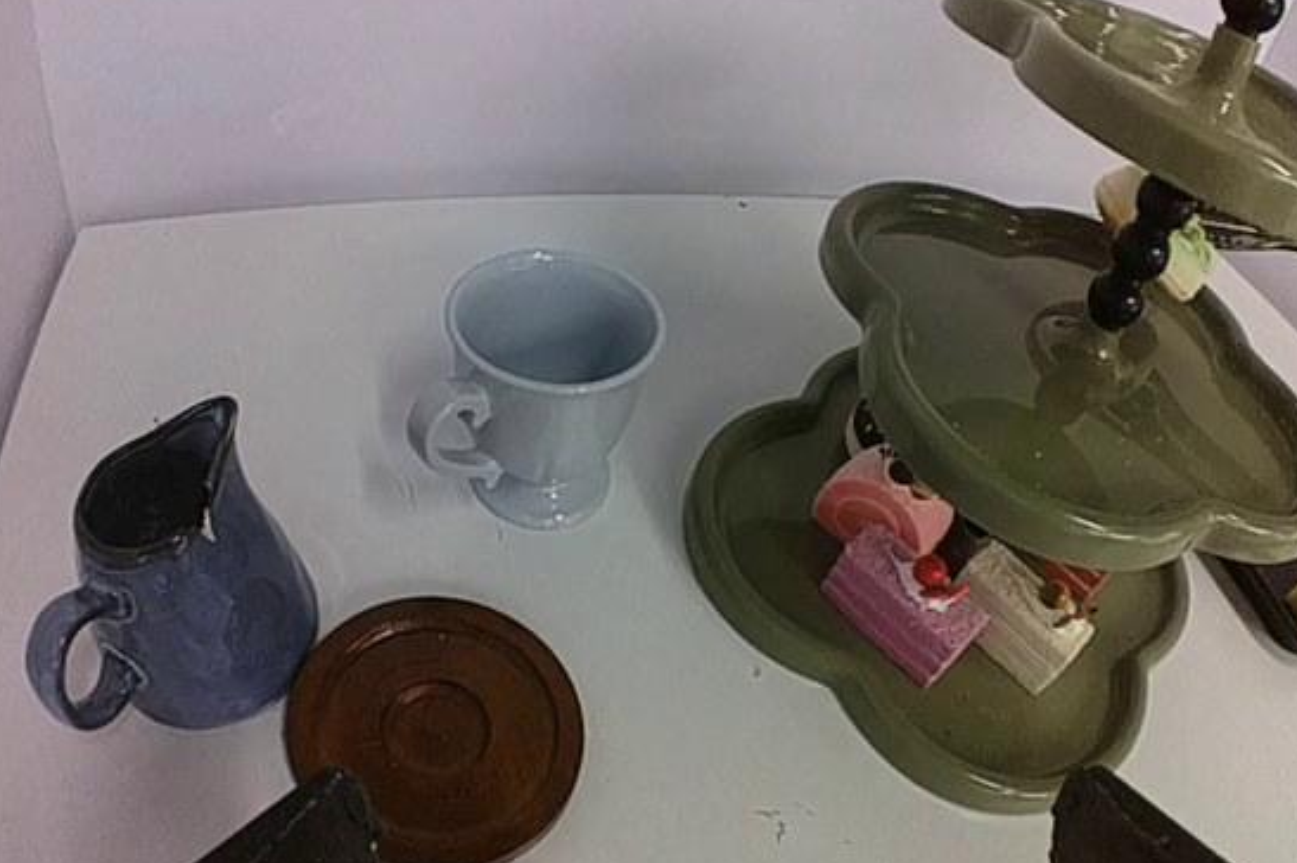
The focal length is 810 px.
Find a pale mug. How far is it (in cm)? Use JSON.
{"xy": [541, 387], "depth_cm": 27.9}
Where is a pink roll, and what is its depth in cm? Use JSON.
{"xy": [873, 499], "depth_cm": 35.6}
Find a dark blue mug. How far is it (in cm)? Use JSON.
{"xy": [174, 577], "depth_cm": 20.9}
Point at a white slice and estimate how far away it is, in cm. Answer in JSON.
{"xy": [1027, 612], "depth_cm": 33.1}
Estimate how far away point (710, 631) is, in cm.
33.2
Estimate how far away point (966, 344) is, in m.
0.293
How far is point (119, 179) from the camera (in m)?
0.420
